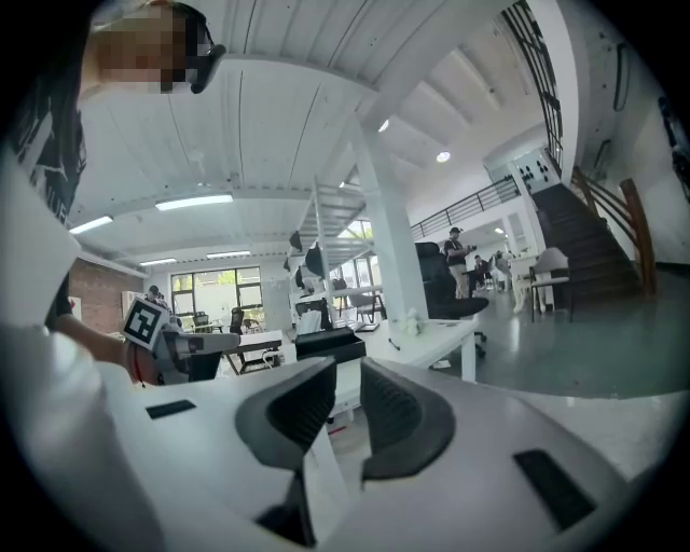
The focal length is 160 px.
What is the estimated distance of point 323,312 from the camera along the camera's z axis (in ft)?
3.63

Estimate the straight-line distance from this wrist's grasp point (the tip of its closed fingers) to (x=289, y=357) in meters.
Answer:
0.68

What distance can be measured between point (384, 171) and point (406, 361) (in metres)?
1.44

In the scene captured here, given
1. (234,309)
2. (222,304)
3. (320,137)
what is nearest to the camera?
(320,137)

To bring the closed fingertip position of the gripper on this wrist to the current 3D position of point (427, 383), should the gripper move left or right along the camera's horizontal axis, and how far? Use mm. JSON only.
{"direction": "right", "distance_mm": 46}

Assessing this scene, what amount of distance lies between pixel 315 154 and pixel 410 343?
2.47 m

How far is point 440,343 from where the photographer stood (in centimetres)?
50.7

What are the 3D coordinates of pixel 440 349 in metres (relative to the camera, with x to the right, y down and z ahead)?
(0.316, 0.249, 0.485)

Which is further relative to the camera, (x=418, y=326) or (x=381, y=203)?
(x=381, y=203)

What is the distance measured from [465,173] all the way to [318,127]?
601.7 cm

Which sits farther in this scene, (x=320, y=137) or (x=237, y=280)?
(x=237, y=280)

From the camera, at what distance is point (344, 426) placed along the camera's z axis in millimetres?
946

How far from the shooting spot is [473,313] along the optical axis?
111.0cm

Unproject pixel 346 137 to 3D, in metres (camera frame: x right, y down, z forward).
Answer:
(-0.019, -1.627, 1.536)

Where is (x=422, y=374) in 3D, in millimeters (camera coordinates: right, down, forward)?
(41, 54, 77)

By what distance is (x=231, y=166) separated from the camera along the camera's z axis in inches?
66.24

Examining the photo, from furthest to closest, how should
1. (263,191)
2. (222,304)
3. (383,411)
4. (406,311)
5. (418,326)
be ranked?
1. (222,304)
2. (263,191)
3. (406,311)
4. (418,326)
5. (383,411)

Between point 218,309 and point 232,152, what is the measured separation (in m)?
4.43

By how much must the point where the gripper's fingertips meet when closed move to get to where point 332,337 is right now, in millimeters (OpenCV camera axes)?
(-56, 193, 524)

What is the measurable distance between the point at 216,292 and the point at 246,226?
2454 mm

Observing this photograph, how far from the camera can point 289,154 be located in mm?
1807

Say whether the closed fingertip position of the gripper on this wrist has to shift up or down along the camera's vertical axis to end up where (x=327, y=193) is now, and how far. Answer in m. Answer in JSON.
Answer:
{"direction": "up", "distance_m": 0.776}

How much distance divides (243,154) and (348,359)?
2.54m

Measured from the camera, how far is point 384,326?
961 mm

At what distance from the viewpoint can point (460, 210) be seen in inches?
205.88

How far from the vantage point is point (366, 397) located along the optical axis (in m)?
0.09

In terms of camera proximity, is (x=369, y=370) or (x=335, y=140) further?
(x=335, y=140)
